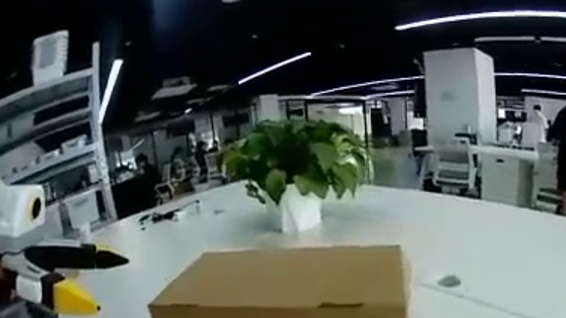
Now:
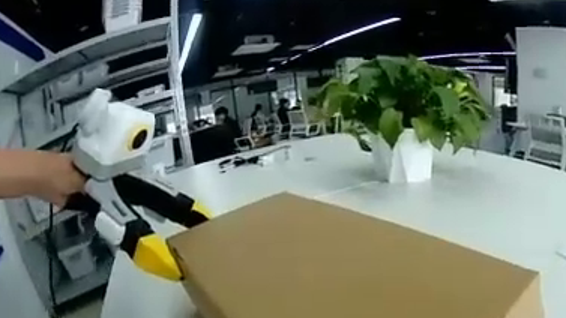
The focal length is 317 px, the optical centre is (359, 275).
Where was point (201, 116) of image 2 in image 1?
[123, 162]
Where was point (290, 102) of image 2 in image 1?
[207, 144]
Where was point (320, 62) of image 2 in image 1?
[235, 101]
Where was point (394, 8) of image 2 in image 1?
[304, 43]
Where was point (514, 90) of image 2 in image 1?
[423, 114]
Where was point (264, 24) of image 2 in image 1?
[181, 67]
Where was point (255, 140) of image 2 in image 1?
[175, 185]
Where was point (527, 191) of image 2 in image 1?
[408, 223]
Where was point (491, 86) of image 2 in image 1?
[404, 110]
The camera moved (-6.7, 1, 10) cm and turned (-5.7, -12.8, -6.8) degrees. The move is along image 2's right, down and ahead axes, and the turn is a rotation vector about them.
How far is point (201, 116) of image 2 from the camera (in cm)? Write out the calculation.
Same point in image 1: (123, 162)
Lens distortion: too large to triangulate
Depth by eye ~ 506.1 cm
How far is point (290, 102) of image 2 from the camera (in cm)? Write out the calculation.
Same point in image 1: (207, 144)
Lens distortion: too large to triangulate
Depth by eye ~ 560.3 cm
